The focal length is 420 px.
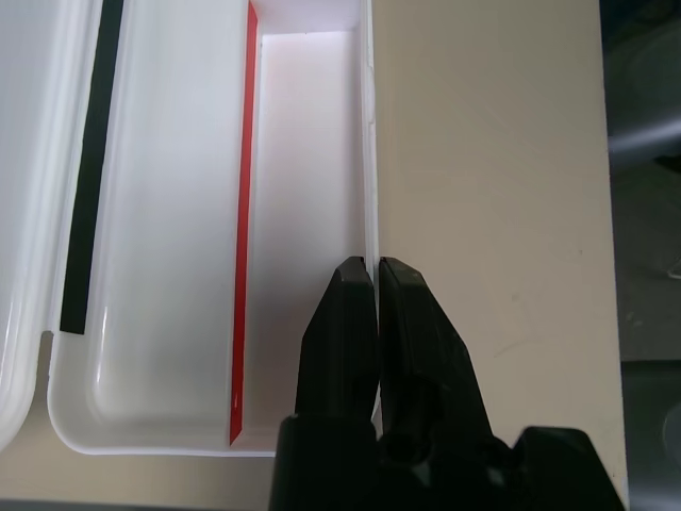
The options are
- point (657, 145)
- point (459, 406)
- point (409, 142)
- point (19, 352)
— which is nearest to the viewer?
point (459, 406)

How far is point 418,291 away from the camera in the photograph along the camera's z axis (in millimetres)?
98

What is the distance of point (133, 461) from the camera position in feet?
0.388

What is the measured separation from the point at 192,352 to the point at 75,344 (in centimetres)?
3.2

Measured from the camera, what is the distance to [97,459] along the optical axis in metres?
0.119

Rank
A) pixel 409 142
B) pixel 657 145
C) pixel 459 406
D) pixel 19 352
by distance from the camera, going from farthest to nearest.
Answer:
pixel 657 145 → pixel 409 142 → pixel 19 352 → pixel 459 406

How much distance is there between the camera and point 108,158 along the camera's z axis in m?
0.138

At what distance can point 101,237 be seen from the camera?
0.436 ft

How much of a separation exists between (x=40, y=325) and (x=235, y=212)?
61mm

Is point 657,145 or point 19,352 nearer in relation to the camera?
point 19,352

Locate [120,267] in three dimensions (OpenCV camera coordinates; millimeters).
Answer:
(-69, 4, 132)

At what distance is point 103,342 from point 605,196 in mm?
161

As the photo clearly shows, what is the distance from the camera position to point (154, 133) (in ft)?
0.441

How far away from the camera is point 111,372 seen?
12.2 cm

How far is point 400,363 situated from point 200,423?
6.9 cm

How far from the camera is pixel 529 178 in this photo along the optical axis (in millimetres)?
135

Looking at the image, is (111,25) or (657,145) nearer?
(111,25)

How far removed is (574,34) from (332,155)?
9.6cm

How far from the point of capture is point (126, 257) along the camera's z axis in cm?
13.2

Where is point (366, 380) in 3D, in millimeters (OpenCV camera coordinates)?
(5, 23, 78)

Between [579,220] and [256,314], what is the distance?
10.4 cm

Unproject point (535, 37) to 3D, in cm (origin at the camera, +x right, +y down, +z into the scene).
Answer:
(6.9, -7.6, 14.6)
